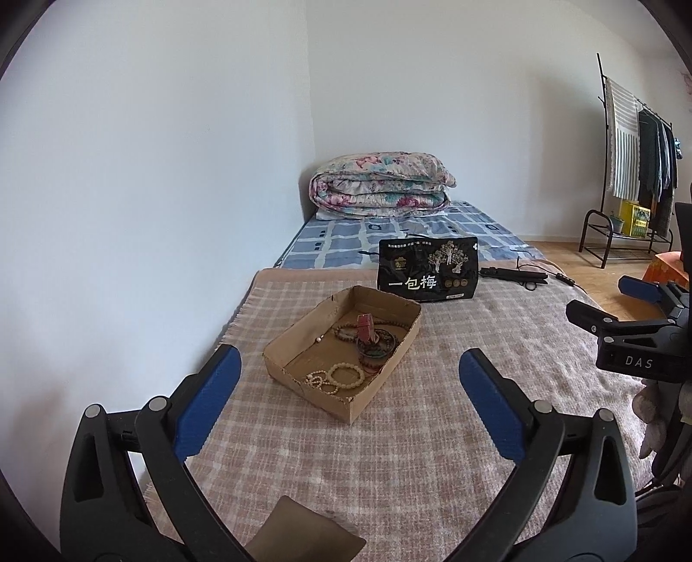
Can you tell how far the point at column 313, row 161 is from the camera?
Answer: The camera is 160.1 centimetres from the point at column 313, row 161.
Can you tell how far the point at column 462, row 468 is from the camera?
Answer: The camera is 24.6 centimetres from the point at column 462, row 468.
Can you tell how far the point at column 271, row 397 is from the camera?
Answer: The camera is 37.7 centimetres from the point at column 271, row 397.
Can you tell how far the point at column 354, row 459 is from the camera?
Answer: The camera is 28.3 centimetres from the point at column 354, row 459.
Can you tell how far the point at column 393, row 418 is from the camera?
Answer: The camera is 33.7 centimetres from the point at column 393, row 418.
